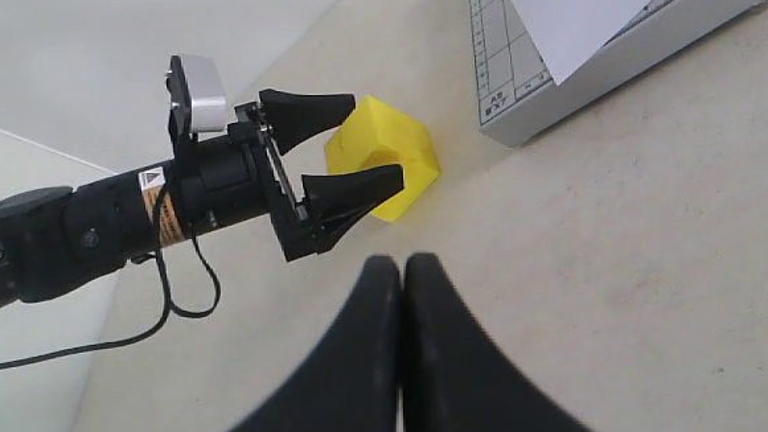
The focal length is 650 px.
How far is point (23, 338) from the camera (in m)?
0.902
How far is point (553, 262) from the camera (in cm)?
37.3
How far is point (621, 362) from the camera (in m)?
0.315
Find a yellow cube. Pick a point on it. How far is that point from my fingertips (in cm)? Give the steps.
Where the fingertips would meet: pixel (401, 299), depth ≈ 12.0 cm
Yellow cube: pixel (378, 135), depth ≈ 46.9 cm
Ahead = object depth − fingertip depth = 46.9 − 12.0 = 34.9 cm
Right of the fingertips ≈ -1.8 cm
Down from the fingertips ≈ -2.6 cm
Distance = √(ahead² + right² + down²) = √(34.9² + (-1.8)² + (-2.6)²) = 35.0 cm
